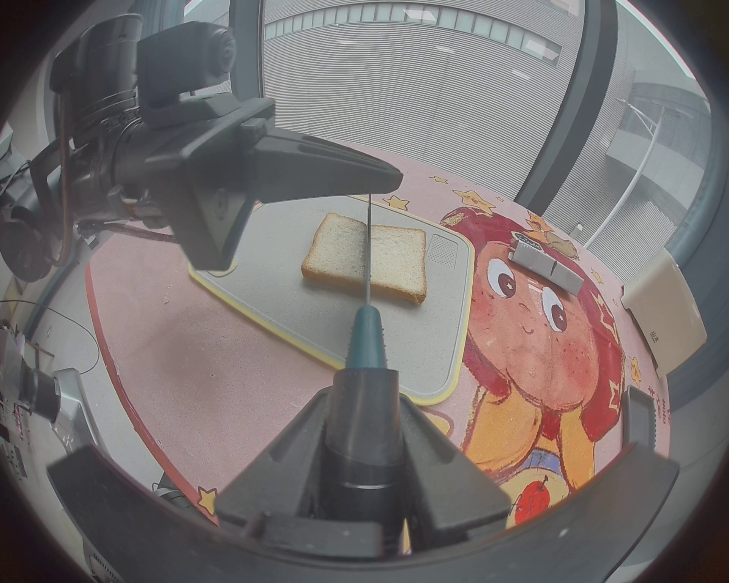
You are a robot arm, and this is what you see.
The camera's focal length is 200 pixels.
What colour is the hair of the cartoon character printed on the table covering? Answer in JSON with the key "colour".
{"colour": "red"}
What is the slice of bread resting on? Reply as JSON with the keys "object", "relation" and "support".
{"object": "slice of bread", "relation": "on", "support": "cutting board"}
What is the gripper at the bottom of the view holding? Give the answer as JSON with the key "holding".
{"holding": "knife"}
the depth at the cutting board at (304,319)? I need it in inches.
5 in.
